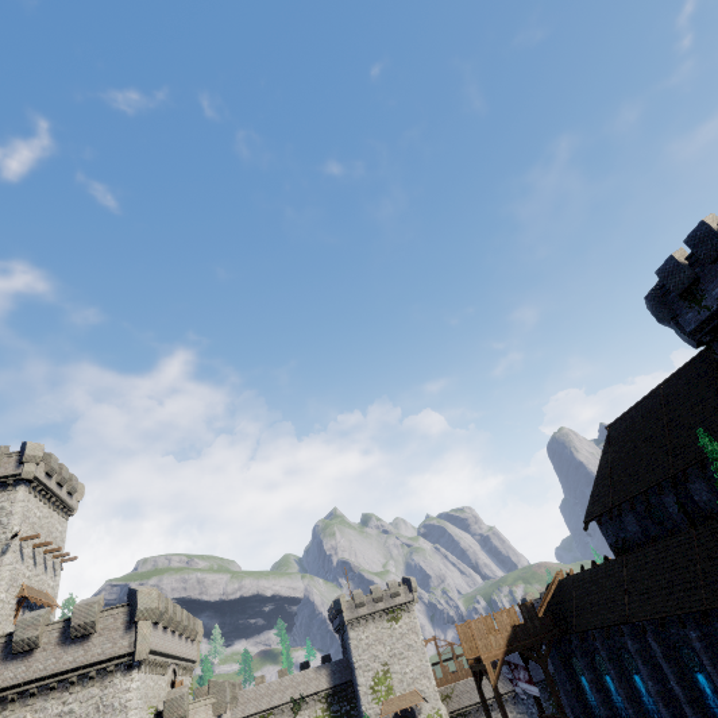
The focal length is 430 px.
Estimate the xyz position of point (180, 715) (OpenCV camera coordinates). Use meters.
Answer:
(-11.59, 23.45, 29.68)

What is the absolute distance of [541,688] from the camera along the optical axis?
55.9 meters

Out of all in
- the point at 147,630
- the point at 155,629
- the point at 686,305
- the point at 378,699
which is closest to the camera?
the point at 686,305

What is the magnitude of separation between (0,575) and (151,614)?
14471 mm

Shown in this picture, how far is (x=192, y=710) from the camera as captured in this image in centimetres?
3089

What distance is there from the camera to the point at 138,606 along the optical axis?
2906 centimetres

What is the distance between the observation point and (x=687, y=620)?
20933 millimetres

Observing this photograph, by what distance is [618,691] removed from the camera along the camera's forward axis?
85.3 feet

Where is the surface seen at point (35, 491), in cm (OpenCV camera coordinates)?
(-2843, 1172, 4022)

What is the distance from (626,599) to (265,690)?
4904 cm

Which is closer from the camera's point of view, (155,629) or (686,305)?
(686,305)

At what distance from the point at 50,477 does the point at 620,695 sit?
48.6 meters

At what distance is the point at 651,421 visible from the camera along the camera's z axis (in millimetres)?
27229

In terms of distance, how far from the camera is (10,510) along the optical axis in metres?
37.4

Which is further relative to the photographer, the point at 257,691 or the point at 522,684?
the point at 257,691

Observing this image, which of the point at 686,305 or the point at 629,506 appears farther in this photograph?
the point at 629,506

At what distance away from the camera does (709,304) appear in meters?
20.5

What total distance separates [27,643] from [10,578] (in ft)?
34.0

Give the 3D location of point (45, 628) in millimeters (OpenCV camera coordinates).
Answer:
(-19347, 16699, 28380)

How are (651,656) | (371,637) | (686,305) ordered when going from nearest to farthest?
(686,305) → (651,656) → (371,637)

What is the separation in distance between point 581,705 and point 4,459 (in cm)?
4951

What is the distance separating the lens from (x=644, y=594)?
78.4 ft

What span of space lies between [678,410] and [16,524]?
49.5 m
